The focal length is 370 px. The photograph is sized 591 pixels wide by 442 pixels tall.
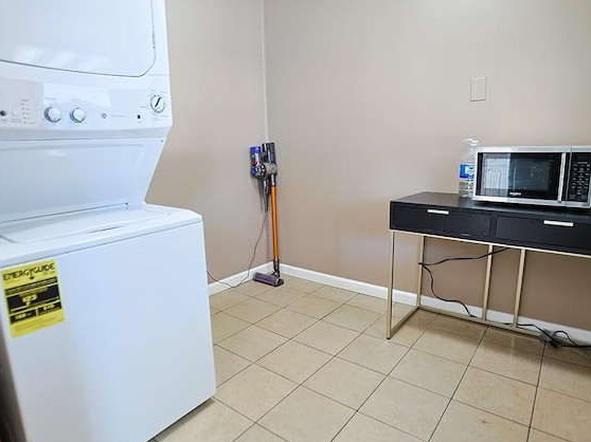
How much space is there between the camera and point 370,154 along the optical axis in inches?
102

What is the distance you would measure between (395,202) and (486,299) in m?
0.88

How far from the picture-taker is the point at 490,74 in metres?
2.06

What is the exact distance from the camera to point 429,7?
7.15ft

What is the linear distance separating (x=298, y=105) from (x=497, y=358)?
7.05 ft

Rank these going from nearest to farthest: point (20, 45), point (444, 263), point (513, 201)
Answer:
point (20, 45)
point (513, 201)
point (444, 263)

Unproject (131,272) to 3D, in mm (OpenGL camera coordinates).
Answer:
(-572, -178, -1302)

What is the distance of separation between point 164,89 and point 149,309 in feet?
2.86

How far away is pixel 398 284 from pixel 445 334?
51cm

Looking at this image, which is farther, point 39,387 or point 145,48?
point 145,48

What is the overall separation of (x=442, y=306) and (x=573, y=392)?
88cm

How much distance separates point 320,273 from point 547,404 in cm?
173

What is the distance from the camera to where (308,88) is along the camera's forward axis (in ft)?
9.17

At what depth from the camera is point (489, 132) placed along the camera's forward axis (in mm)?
2112

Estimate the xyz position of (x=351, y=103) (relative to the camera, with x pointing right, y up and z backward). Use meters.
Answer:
(0.40, 0.84, -2.61)

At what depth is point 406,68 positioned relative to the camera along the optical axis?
7.64ft

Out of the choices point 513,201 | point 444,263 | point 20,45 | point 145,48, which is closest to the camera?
point 20,45

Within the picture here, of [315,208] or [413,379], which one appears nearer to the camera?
[413,379]

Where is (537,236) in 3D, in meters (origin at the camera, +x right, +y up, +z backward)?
(1.08, -0.07, -1.64)

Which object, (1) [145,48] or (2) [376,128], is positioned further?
(2) [376,128]

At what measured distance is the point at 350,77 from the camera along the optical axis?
101 inches

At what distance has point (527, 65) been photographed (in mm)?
1944

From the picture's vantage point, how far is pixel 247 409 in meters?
1.64
